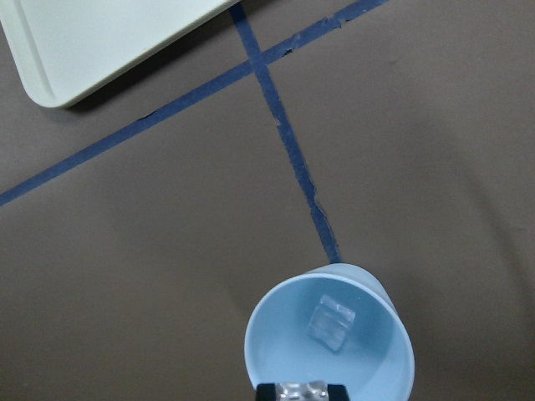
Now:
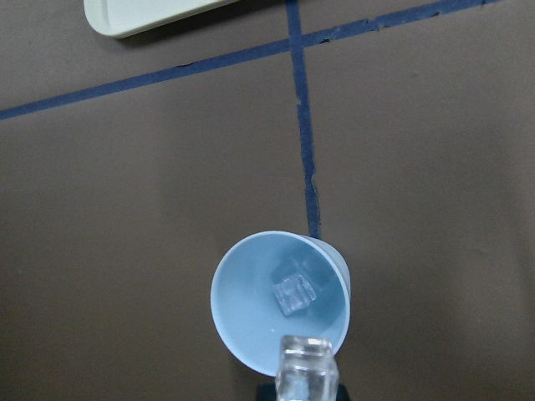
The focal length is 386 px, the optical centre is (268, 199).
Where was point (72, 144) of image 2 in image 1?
[47, 231]
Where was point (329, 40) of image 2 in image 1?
[292, 50]
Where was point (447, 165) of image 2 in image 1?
[455, 147]
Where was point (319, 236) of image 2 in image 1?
[340, 258]
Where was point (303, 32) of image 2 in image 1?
[262, 50]
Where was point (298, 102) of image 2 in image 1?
[278, 123]
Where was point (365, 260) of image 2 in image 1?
[398, 270]
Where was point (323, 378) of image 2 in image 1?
out of view
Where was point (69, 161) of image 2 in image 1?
[49, 250]
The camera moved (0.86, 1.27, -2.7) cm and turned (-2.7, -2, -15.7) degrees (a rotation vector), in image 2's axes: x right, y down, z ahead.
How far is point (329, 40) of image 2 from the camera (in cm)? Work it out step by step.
Same point in image 1: (292, 50)
Lens distortion: small
Corrected for the turn = (292, 50) rotated by (2.7, 2, 15.7) degrees = (349, 42)
Disparity in x = 349 - 329 = 20 px
Pixels from centre = 349 - 268 = 81 px
Depth = (focal length × move right - pixels from centre × move ahead) / disparity = (386 × 0.86 - 81 × (-2.7)) / 20 = (331.96 - (-218.7)) / 20 = 550.66 / 20 = 27.5 cm
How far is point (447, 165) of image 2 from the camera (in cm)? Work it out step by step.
Same point in image 1: (455, 147)
Lens distortion: small
Corrected for the turn = (455, 147) rotated by (2.7, 2, 15.7) degrees = (482, 183)
Disparity in x = 482 - 447 = 35 px
Pixels from centre = 482 - 268 = 214 px
Depth = (focal length × move right - pixels from centre × move ahead) / disparity = (386 × 0.86 - 214 × (-2.7)) / 35 = (331.96 - (-577.8)) / 35 = 909.76 / 35 = 26.0 cm
